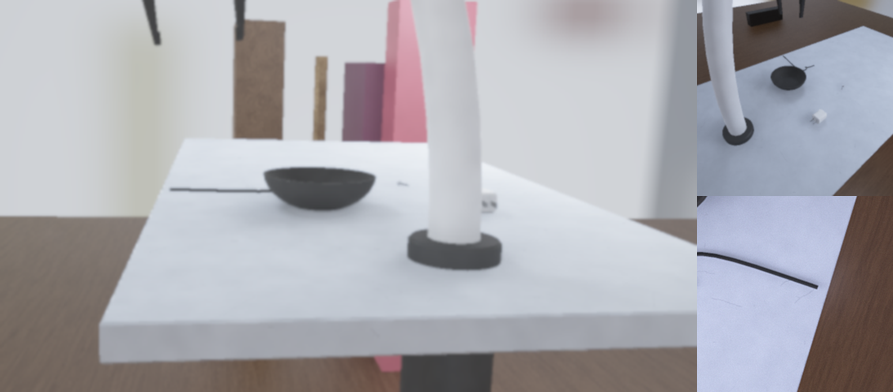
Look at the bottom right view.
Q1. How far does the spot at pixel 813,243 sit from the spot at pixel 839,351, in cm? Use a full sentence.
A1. The Euclidean distance from the spot at pixel 839,351 to the spot at pixel 813,243 measures 114.7 centimetres.

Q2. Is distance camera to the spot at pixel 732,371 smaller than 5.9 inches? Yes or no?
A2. No.

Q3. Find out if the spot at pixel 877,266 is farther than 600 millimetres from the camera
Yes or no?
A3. Yes.

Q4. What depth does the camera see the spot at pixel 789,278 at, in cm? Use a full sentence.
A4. The depth of the spot at pixel 789,278 is 31.4 centimetres.

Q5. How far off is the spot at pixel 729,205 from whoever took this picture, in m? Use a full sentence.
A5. Along the camera's viewing axis, the spot at pixel 729,205 is 0.296 metres out.

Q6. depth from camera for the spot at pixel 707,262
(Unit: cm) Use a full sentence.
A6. From the lens, the spot at pixel 707,262 is about 31.2 centimetres away.

